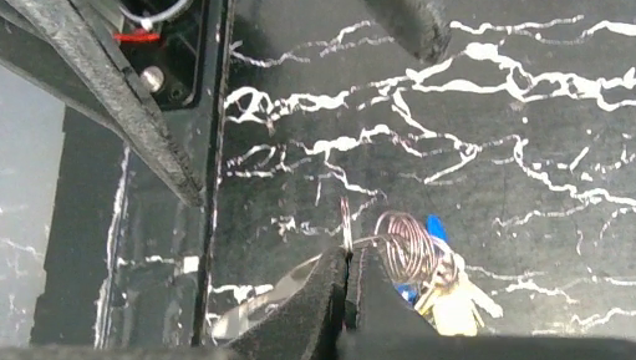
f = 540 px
A string stretched from pixel [57, 122] to pixel [609, 233] would measure 40.2 cm.
The camera is separated from pixel [479, 82] by 34.8 cm.
The actual distance between pixel [601, 214] and pixel [479, 82] is close to 11.4 cm.
The camera's distance to pixel [57, 122] comes out to 44.1 cm.
The 3D distance between pixel [20, 217] and pixel [280, 312] comes to 38.7 cm.
Depth comparison of pixel [601, 214] and pixel [20, 217]: the farther is pixel [20, 217].
Relative to the camera, pixel [29, 181] is deeper than pixel [609, 233] by 13.6 cm.
The estimated depth of pixel [280, 312] from the camera is 9.6 cm.
